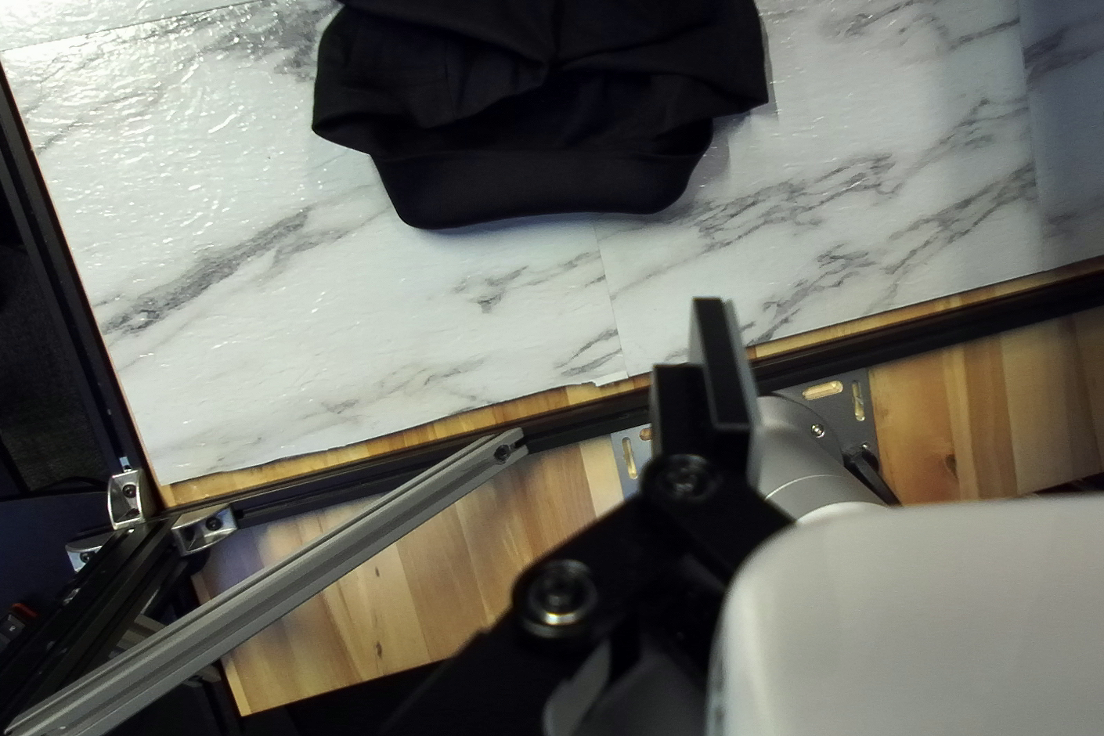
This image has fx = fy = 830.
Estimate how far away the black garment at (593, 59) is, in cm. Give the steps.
Actual size ≈ 26.2 cm
Endpoints: (319, 59), (763, 59)
Apparent size = 763 - 319 = 444 px
Depth = focal length · actual size / apparent size = 830 · 26.2 / 444 = 49.0 cm
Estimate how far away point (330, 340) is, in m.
0.520
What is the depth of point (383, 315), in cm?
52.2
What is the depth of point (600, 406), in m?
0.554
